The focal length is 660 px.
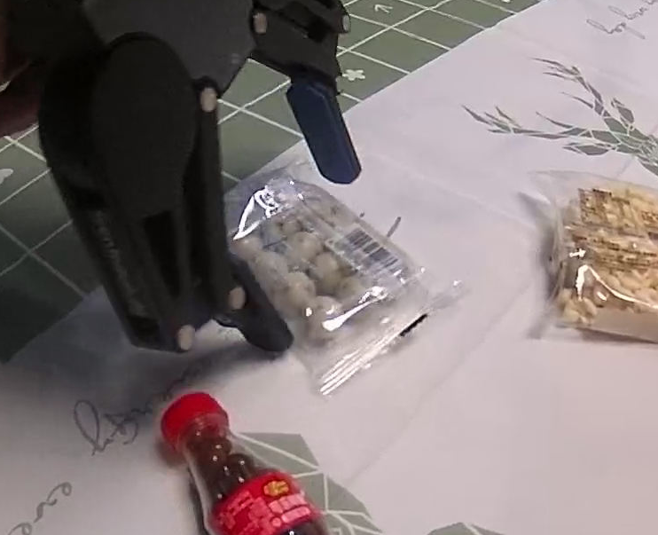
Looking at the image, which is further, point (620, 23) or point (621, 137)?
point (620, 23)

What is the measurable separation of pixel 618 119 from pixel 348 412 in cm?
26.0

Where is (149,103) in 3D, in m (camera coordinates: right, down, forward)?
(-0.043, -0.041, 0.155)

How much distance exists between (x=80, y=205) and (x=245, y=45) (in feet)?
0.238

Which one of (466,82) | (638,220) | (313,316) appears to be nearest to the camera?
(313,316)

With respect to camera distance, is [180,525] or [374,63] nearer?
[180,525]

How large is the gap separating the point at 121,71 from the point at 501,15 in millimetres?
392

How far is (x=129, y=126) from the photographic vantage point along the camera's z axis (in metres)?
0.150

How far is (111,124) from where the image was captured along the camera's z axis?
14.6 cm

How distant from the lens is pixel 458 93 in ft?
1.239

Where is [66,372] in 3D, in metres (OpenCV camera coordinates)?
(-0.102, 0.038, 0.243)

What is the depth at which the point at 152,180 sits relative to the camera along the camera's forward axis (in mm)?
162

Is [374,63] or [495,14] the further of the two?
[495,14]

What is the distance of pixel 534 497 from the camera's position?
0.205 m

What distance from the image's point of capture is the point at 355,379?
0.239 metres

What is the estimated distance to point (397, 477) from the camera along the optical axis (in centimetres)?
21.1

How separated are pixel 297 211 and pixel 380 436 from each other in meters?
0.103

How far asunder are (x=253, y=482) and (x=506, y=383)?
106mm

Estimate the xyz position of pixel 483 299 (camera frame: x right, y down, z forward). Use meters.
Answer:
(0.063, 0.012, 0.265)

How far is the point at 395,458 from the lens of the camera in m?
0.216

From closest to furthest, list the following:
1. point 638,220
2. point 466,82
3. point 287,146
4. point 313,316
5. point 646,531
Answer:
point 646,531
point 313,316
point 638,220
point 287,146
point 466,82

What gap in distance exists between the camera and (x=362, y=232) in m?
0.273

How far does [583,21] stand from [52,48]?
1.437 feet
